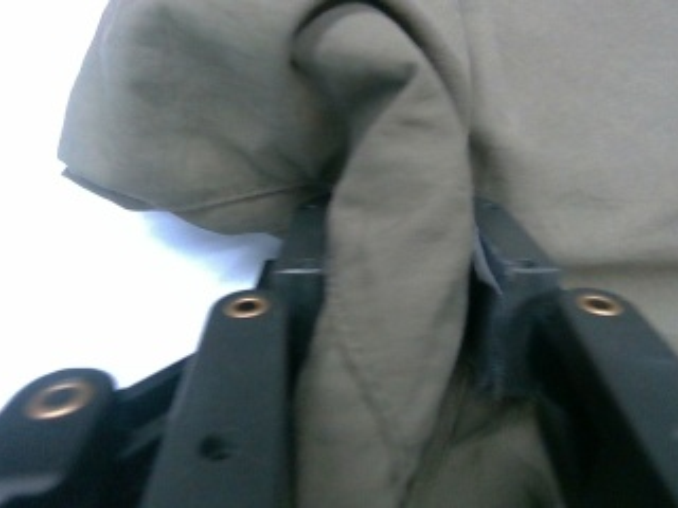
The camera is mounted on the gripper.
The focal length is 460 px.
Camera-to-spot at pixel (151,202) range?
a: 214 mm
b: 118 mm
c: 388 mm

b

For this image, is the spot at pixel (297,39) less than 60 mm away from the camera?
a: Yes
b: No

b

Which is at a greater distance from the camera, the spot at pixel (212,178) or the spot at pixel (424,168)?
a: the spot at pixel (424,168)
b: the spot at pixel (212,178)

b

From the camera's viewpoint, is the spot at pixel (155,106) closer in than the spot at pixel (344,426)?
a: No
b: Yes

a

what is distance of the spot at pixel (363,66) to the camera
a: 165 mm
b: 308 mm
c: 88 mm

c

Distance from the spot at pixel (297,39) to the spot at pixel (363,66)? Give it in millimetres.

15 mm.

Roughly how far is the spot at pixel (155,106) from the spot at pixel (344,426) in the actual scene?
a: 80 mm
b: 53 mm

a

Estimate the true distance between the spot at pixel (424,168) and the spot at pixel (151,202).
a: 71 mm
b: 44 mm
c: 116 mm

a

